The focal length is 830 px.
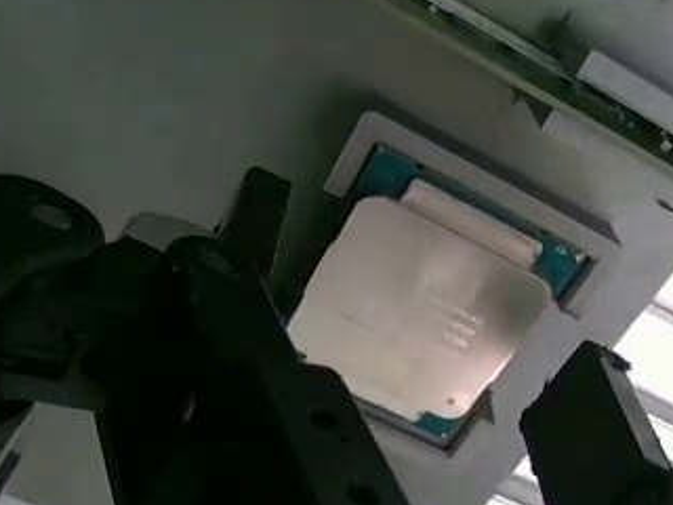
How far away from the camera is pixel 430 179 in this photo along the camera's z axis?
156 mm

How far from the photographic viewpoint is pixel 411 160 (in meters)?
0.155

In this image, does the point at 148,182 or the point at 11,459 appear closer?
the point at 148,182

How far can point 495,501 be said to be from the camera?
0.685 feet

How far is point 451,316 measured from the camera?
0.163 m

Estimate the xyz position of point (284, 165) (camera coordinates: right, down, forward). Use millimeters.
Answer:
(-10, -17, 169)

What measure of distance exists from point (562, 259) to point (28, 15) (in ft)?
0.361

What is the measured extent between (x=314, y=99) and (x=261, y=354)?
0.080 m

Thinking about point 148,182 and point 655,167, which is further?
point 148,182

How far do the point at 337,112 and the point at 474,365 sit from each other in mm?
57

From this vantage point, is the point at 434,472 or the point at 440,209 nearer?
the point at 440,209

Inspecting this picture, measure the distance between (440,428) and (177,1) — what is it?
10.1 centimetres

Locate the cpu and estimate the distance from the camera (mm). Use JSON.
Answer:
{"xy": [417, 316], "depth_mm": 163}

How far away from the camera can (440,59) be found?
16.0 centimetres

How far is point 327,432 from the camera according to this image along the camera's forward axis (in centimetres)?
8.2

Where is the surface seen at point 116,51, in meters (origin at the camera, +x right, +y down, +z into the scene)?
(-0.041, -0.037, 0.162)

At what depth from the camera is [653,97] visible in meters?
0.136

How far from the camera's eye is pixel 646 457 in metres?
0.118
